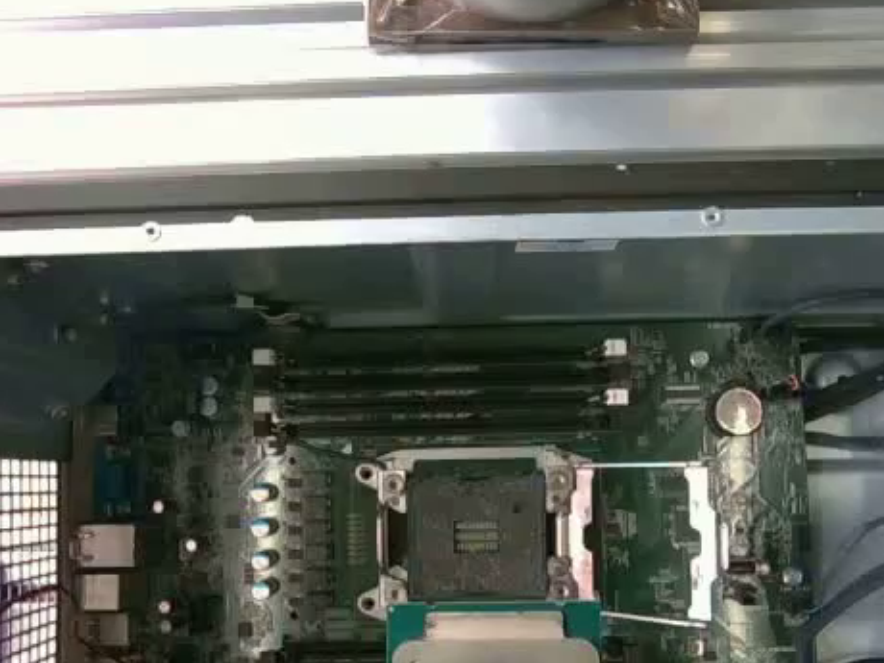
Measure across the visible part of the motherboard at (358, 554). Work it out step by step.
True span ≈ 30.1 cm
Edges: (75, 554), (804, 554)
Span in the image = 804 - 75 = 729 px
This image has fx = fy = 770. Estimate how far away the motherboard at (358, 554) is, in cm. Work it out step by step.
Distance from the camera = focal length × true span / span in the image = 770 × 30.1 / 729 = 31.8 cm
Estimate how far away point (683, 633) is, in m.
0.323
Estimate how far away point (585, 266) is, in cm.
24.9
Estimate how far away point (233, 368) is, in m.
0.336
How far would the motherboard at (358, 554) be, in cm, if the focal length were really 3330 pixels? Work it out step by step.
Distance from the camera = focal length × true span / span in the image = 3330 × 30.1 / 729 = 137.5 cm
